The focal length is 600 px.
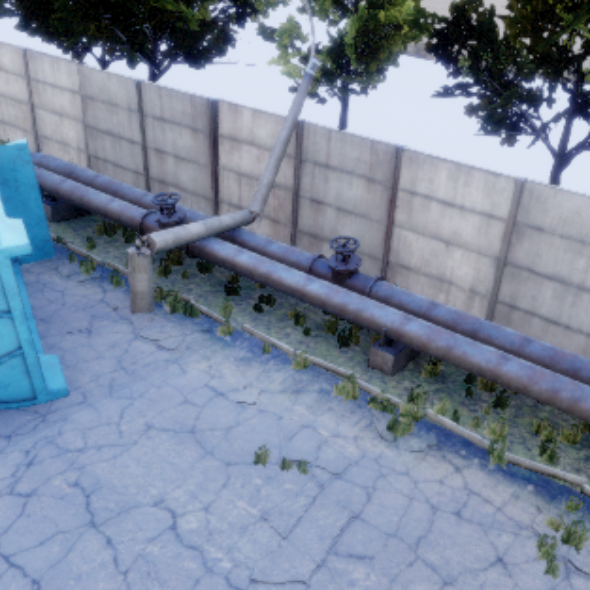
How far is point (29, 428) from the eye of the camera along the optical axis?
404 inches

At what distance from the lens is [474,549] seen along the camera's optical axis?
815 centimetres

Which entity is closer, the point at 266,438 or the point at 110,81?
the point at 266,438

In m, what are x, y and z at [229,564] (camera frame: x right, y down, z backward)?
(-0.80, 3.49, -7.96)

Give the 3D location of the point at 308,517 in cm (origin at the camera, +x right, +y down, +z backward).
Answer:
(24, 318, -861)

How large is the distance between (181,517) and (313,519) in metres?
1.82

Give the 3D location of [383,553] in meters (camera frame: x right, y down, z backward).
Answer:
(1.25, 3.54, -8.10)

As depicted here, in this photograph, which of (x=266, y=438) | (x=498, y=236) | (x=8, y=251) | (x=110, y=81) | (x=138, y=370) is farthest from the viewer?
(x=110, y=81)

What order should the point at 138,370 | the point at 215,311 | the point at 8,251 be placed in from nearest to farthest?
the point at 8,251, the point at 138,370, the point at 215,311

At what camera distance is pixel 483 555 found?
8072mm

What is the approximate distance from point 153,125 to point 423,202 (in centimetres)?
899

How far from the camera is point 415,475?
31.0 ft

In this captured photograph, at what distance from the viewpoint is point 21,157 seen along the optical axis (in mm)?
14540

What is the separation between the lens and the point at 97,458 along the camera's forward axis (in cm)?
966

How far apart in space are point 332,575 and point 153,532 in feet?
8.13

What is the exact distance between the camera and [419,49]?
253ft

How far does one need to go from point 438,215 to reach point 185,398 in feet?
22.1

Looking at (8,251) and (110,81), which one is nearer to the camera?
(8,251)

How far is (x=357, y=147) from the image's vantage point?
46.9 feet

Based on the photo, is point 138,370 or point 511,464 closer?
point 511,464

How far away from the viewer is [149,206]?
16597 millimetres

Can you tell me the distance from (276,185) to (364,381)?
6.75 metres

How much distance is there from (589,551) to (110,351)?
30.1 ft
